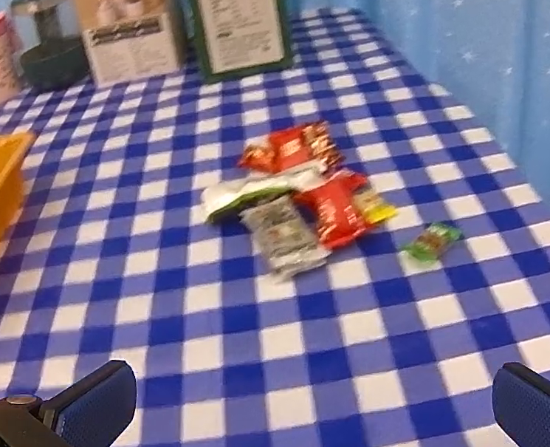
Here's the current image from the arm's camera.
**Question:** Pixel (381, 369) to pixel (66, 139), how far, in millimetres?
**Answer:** About 517 millimetres.

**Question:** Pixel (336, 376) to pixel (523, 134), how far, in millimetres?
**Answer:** About 958 millimetres.

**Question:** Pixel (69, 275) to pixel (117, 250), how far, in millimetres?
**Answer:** About 49 millimetres.

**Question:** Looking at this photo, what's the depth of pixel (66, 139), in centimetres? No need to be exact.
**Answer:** About 68 centimetres.

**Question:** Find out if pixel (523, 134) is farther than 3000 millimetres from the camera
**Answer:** No.

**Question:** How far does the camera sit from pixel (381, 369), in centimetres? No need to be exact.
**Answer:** About 34 centimetres.

